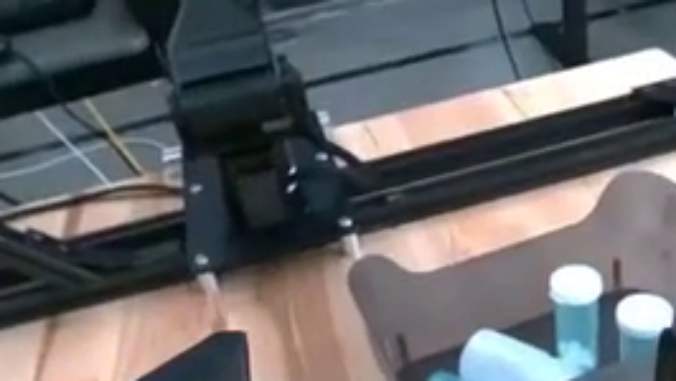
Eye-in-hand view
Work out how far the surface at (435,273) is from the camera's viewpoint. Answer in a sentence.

The camera is separated from the surface at (435,273) by 0.47 m.

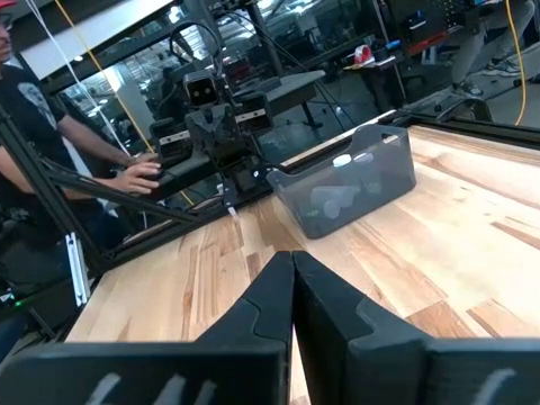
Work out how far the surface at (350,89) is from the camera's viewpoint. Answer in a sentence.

The camera is separated from the surface at (350,89) by 3.46 m.

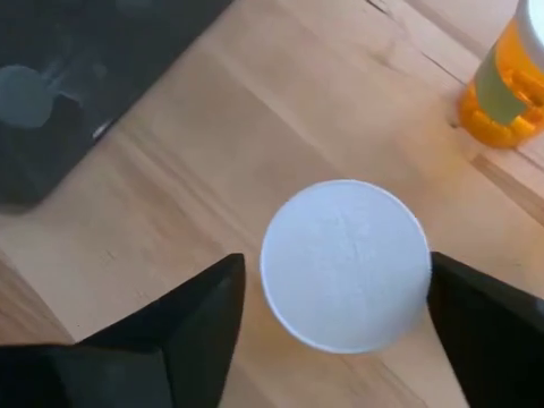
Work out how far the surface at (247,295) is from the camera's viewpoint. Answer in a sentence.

The camera is separated from the surface at (247,295) by 0.16 m.

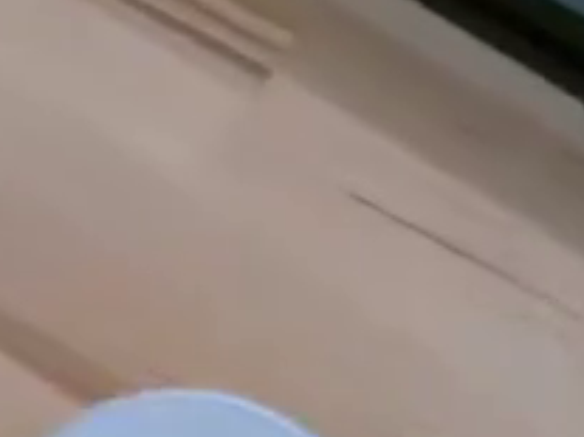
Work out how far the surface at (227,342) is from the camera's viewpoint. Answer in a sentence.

The camera is separated from the surface at (227,342) by 0.16 m.

